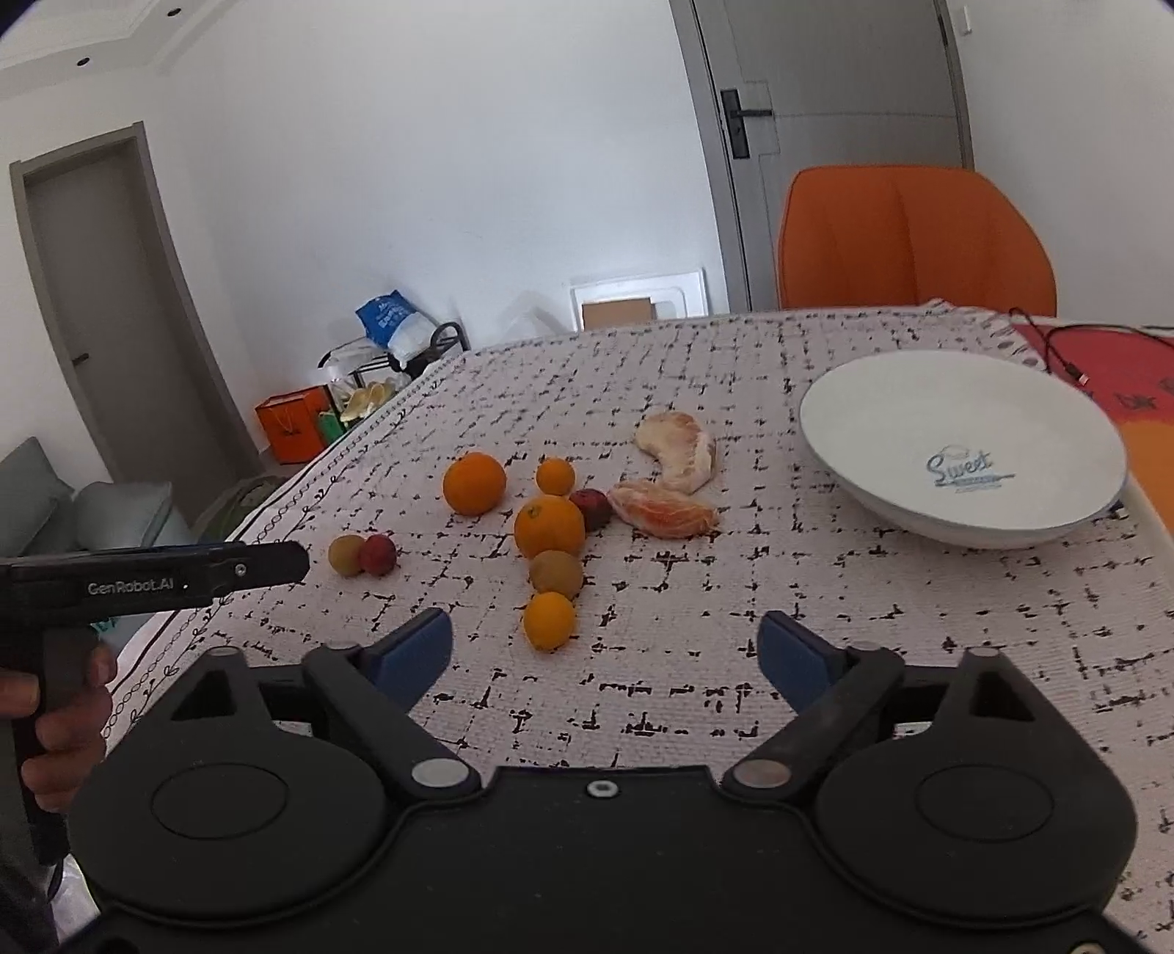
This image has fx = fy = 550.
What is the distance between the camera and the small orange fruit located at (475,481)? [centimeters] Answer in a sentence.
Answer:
The small orange fruit located at (475,481) appears at a camera distance of 34.2 cm.
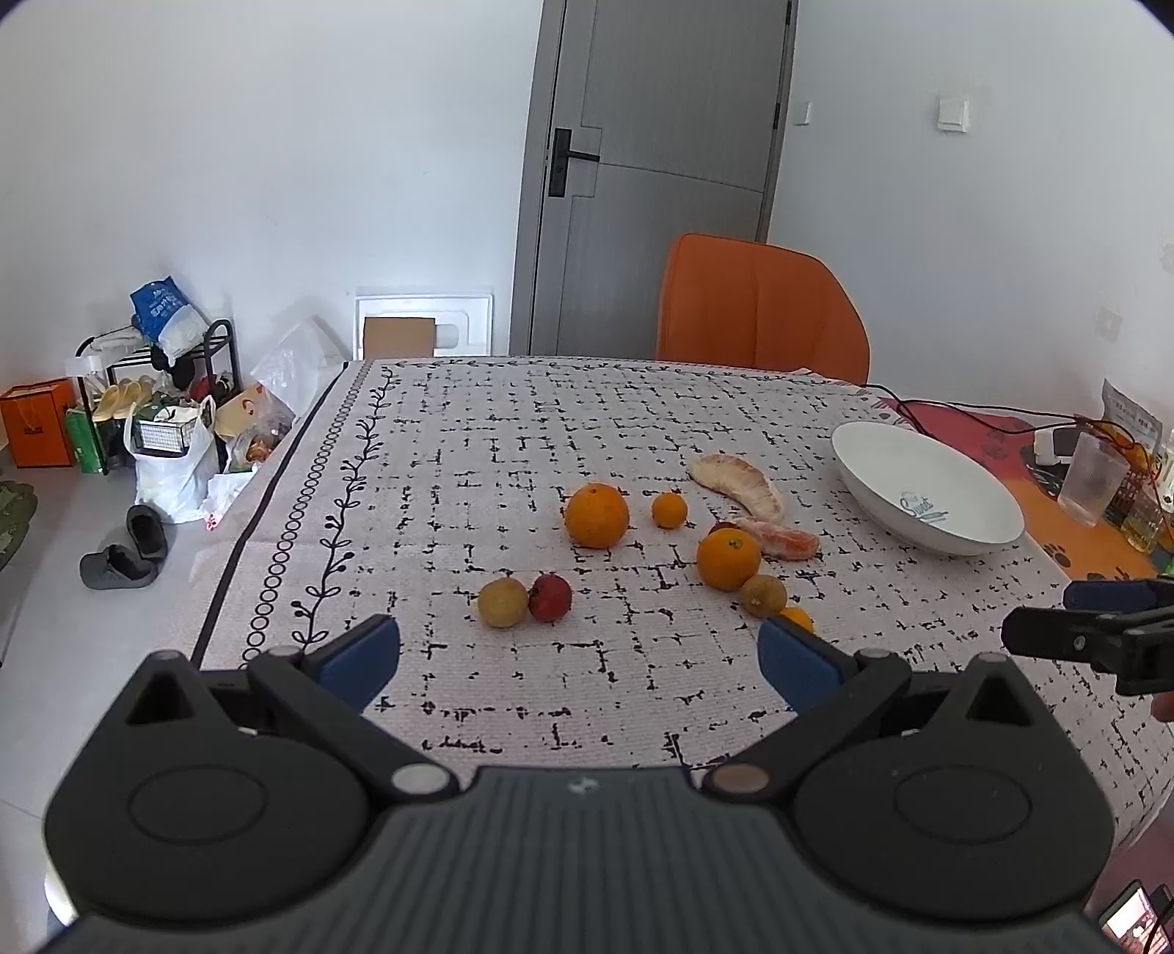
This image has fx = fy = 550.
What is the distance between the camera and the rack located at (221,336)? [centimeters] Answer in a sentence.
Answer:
The rack located at (221,336) appears at a camera distance of 152.4 cm.
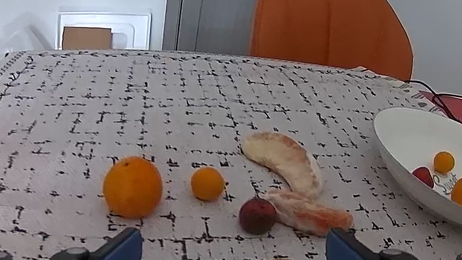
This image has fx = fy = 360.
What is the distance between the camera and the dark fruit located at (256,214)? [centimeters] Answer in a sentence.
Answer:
The dark fruit located at (256,214) appears at a camera distance of 24.0 cm.
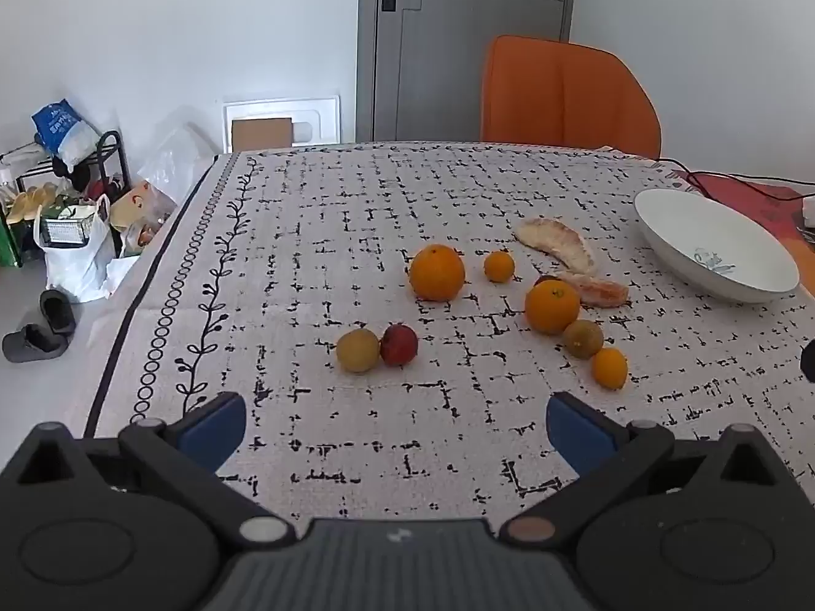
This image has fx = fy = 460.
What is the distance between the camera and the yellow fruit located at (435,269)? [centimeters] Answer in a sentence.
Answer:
The yellow fruit located at (435,269) appears at a camera distance of 32.8 cm.
